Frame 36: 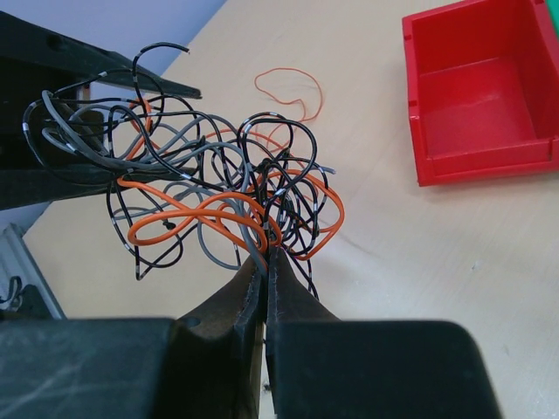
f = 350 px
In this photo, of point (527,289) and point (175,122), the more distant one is point (175,122).
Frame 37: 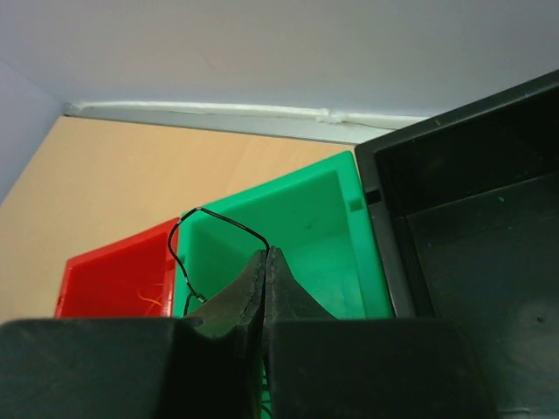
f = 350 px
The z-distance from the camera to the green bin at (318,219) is 22 cm.
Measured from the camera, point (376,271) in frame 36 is 33 cm away.
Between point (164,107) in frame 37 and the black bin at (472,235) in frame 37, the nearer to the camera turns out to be the black bin at (472,235) in frame 37.
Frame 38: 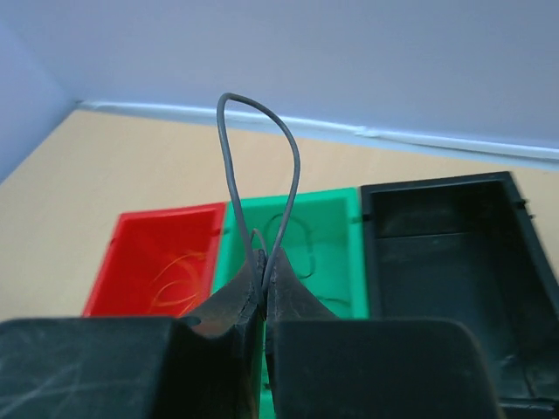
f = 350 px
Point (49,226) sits 50 cm from the camera.
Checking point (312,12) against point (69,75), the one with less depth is point (312,12).
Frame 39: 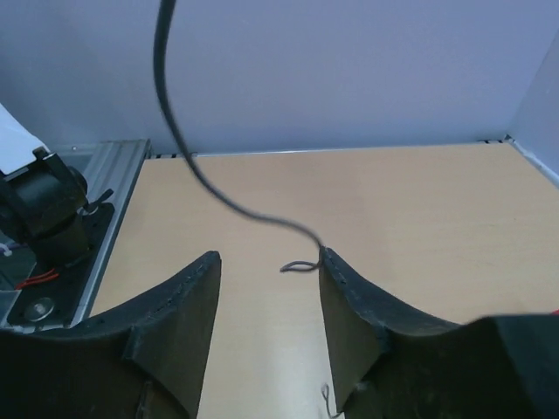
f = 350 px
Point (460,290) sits 42 cm from the camera.
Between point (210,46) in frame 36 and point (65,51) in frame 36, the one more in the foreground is point (65,51) in frame 36.
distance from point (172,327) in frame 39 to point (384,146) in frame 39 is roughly 71 cm
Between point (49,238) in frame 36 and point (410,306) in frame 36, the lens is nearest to point (410,306) in frame 36.
